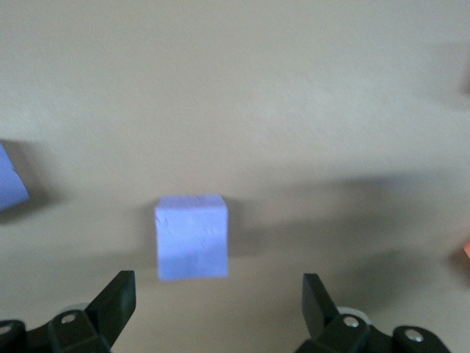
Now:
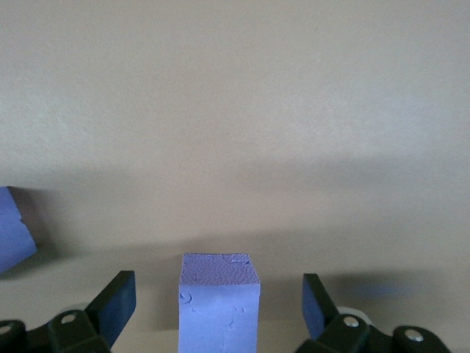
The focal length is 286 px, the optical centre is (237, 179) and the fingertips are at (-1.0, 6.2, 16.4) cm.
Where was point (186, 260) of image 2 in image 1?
[164, 200]
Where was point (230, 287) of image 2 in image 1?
[202, 213]
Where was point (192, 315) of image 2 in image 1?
[168, 237]
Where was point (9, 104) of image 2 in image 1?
out of view
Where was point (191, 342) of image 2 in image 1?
[169, 261]
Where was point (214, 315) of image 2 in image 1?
[188, 237]
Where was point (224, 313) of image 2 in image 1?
[197, 235]
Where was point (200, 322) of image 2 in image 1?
[177, 243]
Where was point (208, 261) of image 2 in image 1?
[184, 200]
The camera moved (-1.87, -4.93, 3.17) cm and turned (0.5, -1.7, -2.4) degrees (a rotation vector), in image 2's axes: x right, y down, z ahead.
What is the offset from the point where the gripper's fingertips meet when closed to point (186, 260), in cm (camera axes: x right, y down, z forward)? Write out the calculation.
Same point in image 1: (164, 200)
Lens distortion: small
Without the rotation = (164, 200) rotated by (-0.5, 1.7, 2.4) degrees = (172, 199)
Disparity in y = 199 - 260 = -61 px
Pixels from centre = 199 - 179 = 20 px
Depth = (focal length × move down - pixels from centre × move ahead) / disparity = (286 × (-4.93) - 20 × 3.17) / (-61) = (-1409.98 - 63.4) / (-61) = -1473.38 / (-61) = 24.2 cm
Right of the camera = (x - centre x) × depth / focal length = (186 - 237) × 24.2 / 286 = -4.3 cm
Down from the camera = (y - centre y) × depth / focal length = (260 - 179) × 24.2 / 286 = 6.9 cm
From the fingertips = (right, down, depth) - fingertips = (-4.3, 6.9, 24.2) - (-1.0, 6.2, 16.4) = (-3.3, 0.7, 7.8) cm
Between the fingers? no
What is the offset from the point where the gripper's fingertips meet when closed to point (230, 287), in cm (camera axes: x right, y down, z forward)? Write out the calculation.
Same point in image 1: (202, 213)
Lens distortion: small
Without the rotation = (202, 213) rotated by (-0.5, 1.7, 2.4) degrees = (209, 214)
Disparity in y = 214 - 287 = -73 px
Pixels from centre = 214 - 179 = 35 px
Depth = (focal length × move down - pixels from centre × move ahead) / disparity = (286 × (-4.93) - 35 × 3.17) / (-73) = (-1409.98 - 110.95) / (-73) = -1520.93 / (-73) = 20.8 cm
Right of the camera = (x - centre x) × depth / focal length = (230 - 237) × 20.8 / 286 = -0.5 cm
Down from the camera = (y - centre y) × depth / focal length = (287 - 179) × 20.8 / 286 = 7.9 cm
From the fingertips = (right, down, depth) - fingertips = (-0.5, 7.9, 20.8) - (-1.0, 6.2, 16.4) = (0.5, 1.7, 4.4) cm
Between the fingers? no
